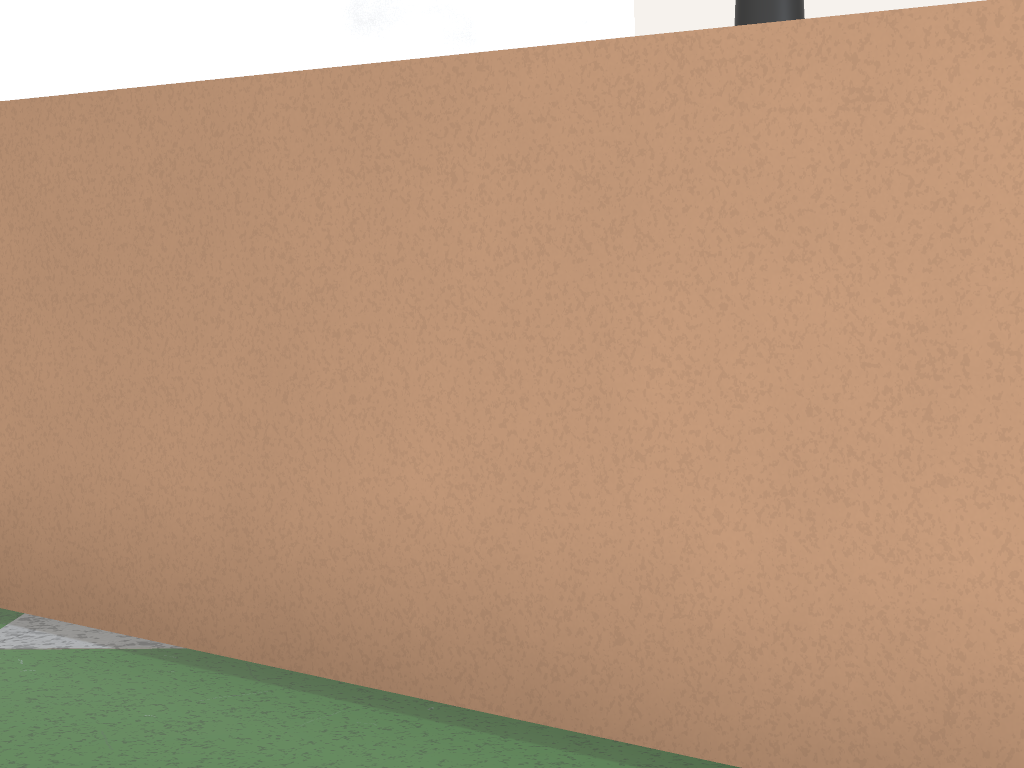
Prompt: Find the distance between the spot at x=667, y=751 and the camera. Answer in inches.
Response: 14.5 inches

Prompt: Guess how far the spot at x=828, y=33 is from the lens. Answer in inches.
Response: 13.2 inches

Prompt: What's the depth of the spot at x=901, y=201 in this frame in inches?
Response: 12.9 inches

